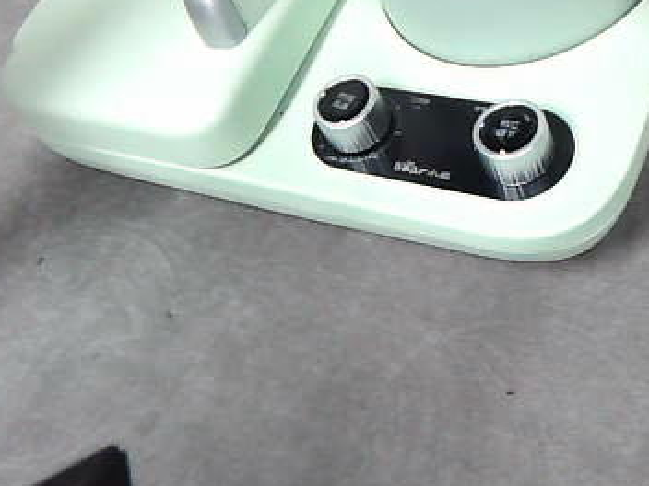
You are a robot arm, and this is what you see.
(1) Need to know how much deeper point (35, 207) is than point (354, 148). Give it in mm.
Solution: 163
(2) Checking: how far is point (624, 431) from my camera right now in mm?
Solution: 344
(3) what is distance of point (581, 453) to the camera
Give it in mm.
Solution: 347
(4) Tell me how far into the scene point (528, 415) sits, measured from the camera. Give it in mm.
Solution: 364
